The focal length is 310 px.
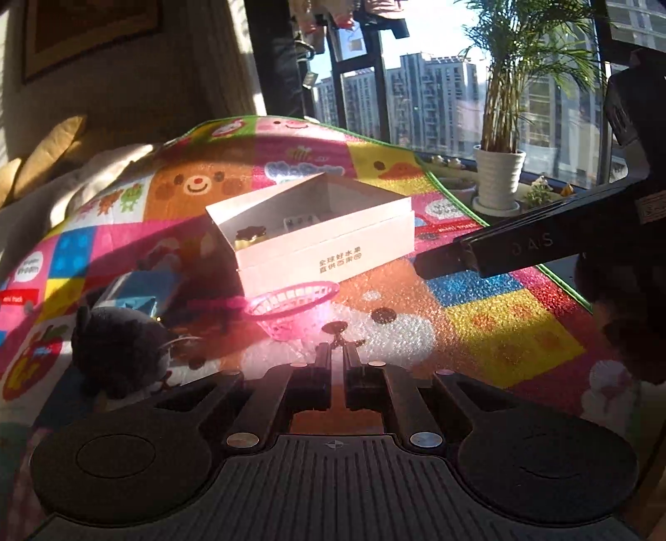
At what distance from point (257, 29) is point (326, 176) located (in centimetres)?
93.1

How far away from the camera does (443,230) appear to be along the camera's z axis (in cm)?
40.7

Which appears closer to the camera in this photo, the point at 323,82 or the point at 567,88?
the point at 567,88

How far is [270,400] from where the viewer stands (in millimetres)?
75

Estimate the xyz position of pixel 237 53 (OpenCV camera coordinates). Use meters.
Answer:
(-0.291, -0.672, 0.739)

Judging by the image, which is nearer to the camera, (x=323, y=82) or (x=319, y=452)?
(x=319, y=452)

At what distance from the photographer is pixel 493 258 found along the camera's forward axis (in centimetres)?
13.6

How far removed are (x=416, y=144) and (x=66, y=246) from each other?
284.2cm

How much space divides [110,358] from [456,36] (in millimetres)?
2540

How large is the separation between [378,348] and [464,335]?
0.071 m

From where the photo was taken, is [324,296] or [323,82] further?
[323,82]

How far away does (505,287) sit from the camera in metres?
0.277

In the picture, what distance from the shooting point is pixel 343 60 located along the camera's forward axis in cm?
268.7

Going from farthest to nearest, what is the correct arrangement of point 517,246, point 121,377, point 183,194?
point 183,194
point 121,377
point 517,246

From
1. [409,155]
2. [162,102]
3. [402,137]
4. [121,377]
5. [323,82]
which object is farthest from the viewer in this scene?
[323,82]

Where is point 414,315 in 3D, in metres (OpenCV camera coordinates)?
(0.070, 0.036, 0.263)

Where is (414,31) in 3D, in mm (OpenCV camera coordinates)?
(620, -1861, 1787)

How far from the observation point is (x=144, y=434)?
55mm

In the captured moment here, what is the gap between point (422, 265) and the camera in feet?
0.590

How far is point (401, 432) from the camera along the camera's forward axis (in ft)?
0.215

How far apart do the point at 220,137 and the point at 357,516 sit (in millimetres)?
684

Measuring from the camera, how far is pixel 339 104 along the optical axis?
310.2 cm

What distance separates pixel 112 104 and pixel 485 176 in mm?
1940
